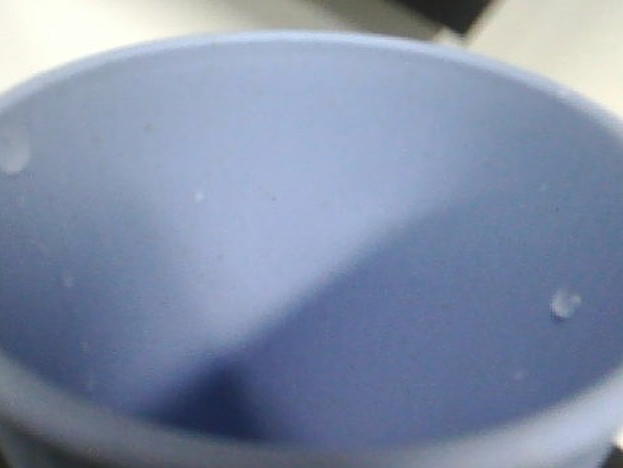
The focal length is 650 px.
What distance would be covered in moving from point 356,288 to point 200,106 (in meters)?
0.04

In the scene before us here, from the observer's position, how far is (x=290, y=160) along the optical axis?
11.4 cm

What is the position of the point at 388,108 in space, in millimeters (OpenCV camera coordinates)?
(13, -21, 109)

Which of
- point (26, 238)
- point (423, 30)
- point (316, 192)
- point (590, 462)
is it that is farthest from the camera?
point (423, 30)

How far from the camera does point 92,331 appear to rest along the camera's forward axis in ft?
0.34

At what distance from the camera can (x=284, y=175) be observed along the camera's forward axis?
0.377 ft

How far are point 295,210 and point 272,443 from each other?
5.2 centimetres

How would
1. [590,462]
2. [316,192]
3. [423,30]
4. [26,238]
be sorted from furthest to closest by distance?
[423,30], [316,192], [26,238], [590,462]

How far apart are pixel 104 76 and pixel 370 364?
7.2cm

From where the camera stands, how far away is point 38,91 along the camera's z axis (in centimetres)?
8.8

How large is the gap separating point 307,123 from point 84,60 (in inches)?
1.45

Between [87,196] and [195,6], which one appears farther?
[195,6]

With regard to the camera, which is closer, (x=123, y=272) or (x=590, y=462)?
(x=590, y=462)

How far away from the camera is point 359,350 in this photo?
0.13 metres

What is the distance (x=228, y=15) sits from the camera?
31.7 cm

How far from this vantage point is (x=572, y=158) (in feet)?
0.30

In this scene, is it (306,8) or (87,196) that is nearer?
(87,196)

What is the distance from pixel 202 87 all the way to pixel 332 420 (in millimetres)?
72

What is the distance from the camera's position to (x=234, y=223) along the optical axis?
117mm

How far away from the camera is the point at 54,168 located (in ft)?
0.30

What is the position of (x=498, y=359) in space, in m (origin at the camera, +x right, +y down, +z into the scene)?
(0.030, 0.020, 0.106)

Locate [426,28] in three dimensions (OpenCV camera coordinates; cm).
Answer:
(5.3, -9.5, 30.5)

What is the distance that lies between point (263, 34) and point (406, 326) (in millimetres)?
58
